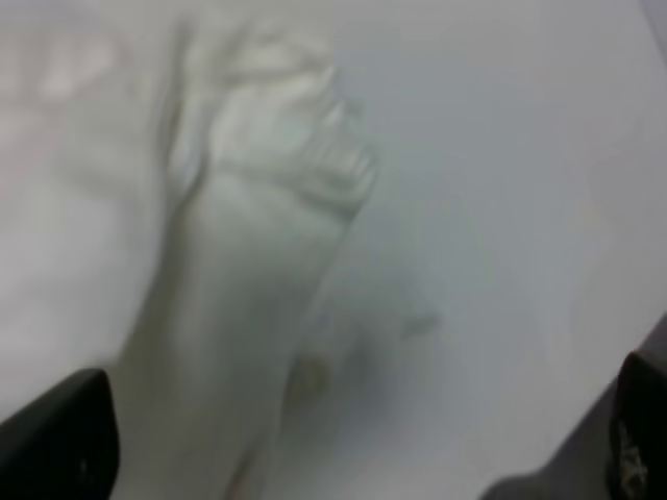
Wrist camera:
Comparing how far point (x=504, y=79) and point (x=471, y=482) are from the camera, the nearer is point (x=471, y=482).
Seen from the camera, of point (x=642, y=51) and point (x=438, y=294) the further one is point (x=642, y=51).
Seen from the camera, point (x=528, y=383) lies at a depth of 0.41 m.
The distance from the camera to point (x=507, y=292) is 0.41 m.
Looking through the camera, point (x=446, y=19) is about 0.44 m away.
